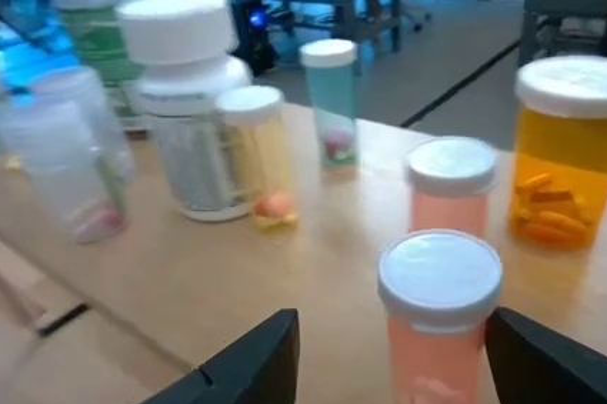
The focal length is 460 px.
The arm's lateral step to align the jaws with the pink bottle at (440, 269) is 6mm right.
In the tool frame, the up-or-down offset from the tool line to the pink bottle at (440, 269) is 20mm up.
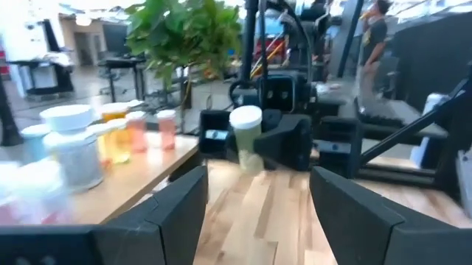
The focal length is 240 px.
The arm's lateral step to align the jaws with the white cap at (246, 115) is 3mm left.
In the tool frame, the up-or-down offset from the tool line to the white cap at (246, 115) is 3mm up.
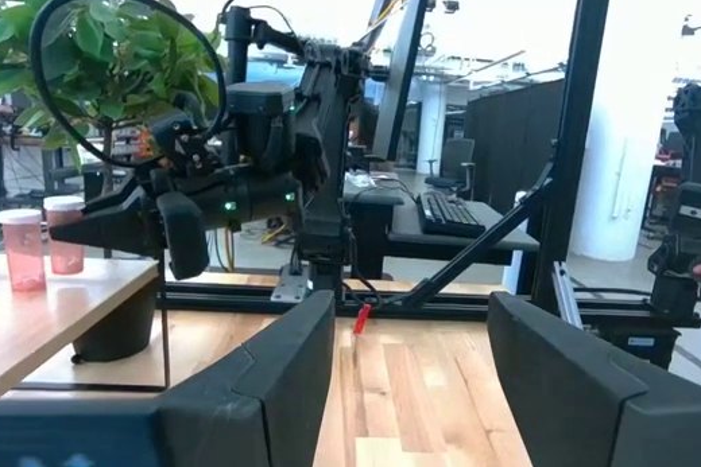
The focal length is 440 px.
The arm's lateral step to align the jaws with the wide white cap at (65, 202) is 272mm left.
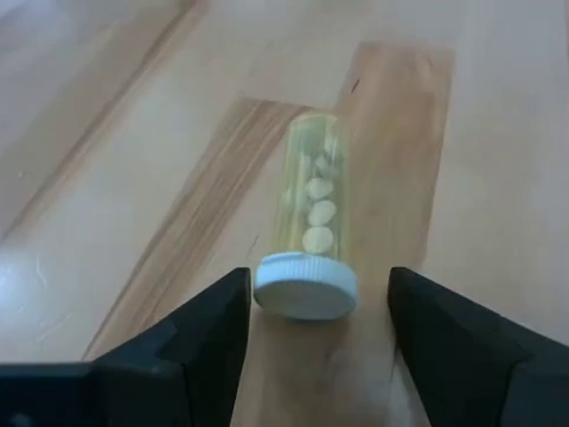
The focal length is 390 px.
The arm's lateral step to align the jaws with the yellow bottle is 6mm left.
